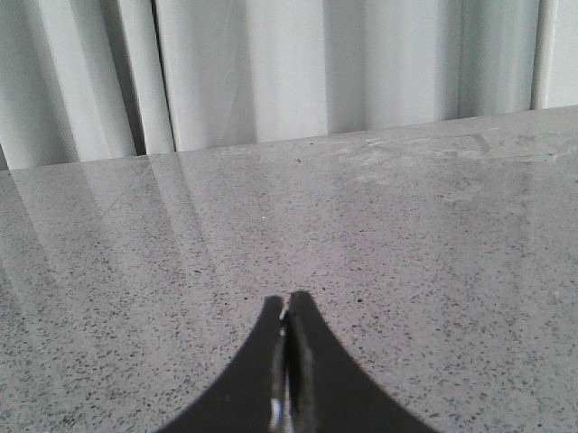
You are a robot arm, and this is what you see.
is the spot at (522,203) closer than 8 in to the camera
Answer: No
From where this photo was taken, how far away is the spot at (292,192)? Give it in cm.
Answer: ~46.7 cm
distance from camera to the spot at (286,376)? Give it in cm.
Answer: ~8.7 cm
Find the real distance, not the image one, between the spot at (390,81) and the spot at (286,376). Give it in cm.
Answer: ~62.3 cm
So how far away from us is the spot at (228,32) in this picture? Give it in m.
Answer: ~0.618 m
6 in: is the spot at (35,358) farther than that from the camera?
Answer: Yes
